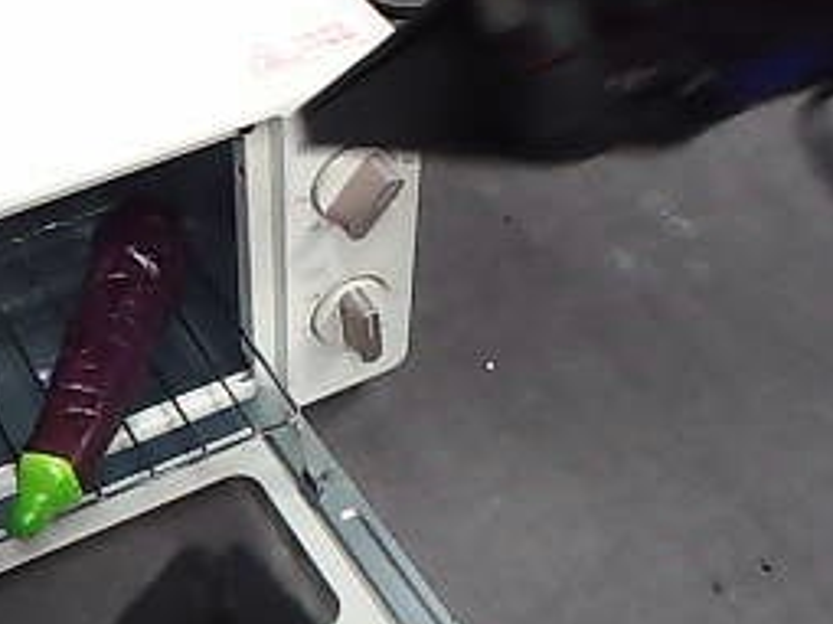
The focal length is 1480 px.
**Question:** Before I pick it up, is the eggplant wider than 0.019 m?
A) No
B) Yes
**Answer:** B

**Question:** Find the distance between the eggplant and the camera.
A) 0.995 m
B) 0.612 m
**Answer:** B

